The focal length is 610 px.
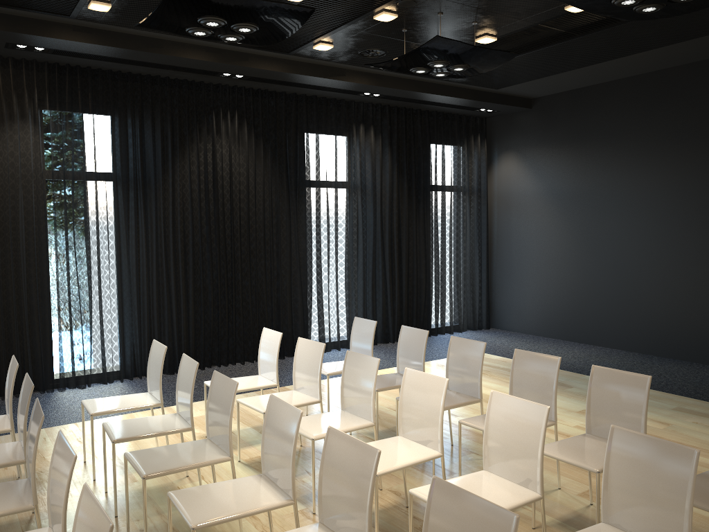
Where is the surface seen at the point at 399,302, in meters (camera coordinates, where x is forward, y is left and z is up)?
(9.04, -0.67, -0.54)

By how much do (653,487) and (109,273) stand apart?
19.4 ft

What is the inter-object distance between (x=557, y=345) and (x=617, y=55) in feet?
13.0

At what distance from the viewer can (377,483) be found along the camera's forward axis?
3123 mm

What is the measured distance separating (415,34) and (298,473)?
4.38 meters

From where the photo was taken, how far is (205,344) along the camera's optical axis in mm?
7552

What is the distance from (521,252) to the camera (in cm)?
979

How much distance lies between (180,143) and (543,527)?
5834mm

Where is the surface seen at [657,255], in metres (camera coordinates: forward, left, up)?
(7.93, -3.91, 0.14)

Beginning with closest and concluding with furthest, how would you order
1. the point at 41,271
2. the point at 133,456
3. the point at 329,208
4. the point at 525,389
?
the point at 133,456 < the point at 525,389 < the point at 41,271 < the point at 329,208

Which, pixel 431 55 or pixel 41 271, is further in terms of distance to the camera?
pixel 41 271

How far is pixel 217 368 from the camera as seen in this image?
763 centimetres

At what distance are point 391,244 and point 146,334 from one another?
364 cm

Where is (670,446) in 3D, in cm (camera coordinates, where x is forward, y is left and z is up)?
(239, -123, -70)

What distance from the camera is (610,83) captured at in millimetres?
8366

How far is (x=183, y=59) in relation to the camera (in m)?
6.51

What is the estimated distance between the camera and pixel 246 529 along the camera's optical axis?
11.5 ft

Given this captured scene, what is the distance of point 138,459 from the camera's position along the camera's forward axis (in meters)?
3.35

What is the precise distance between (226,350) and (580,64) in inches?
220

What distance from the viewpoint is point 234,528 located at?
11.6 feet

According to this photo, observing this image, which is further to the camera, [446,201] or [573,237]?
[446,201]

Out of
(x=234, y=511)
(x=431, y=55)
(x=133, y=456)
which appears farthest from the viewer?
(x=431, y=55)

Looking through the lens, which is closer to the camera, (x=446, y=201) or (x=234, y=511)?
(x=234, y=511)
